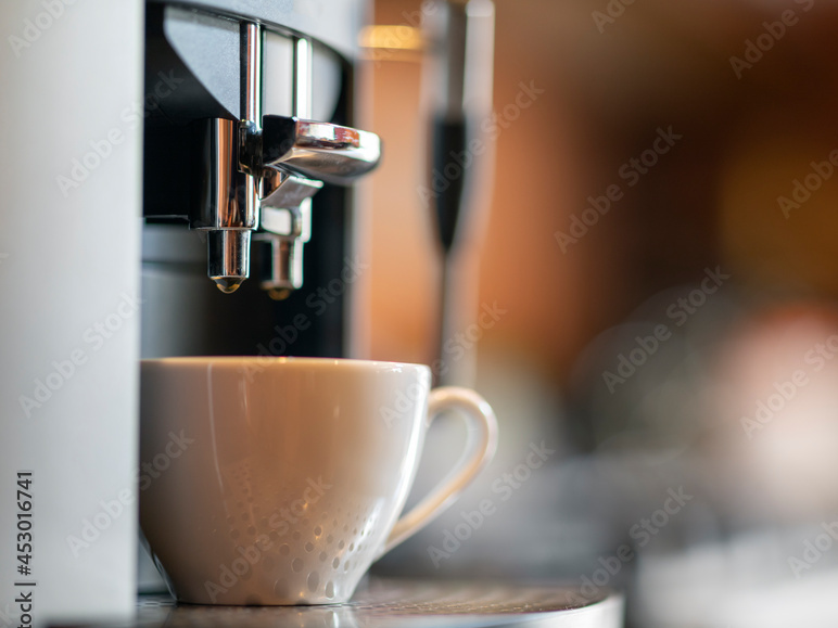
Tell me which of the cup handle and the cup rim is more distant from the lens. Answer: the cup handle
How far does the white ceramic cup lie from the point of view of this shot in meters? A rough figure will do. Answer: approximately 0.48m
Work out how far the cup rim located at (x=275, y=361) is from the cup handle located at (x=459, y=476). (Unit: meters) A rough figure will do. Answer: approximately 0.10m
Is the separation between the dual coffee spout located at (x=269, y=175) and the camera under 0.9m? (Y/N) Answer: Y
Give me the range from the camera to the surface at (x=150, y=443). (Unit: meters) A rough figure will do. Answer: approximately 0.49m
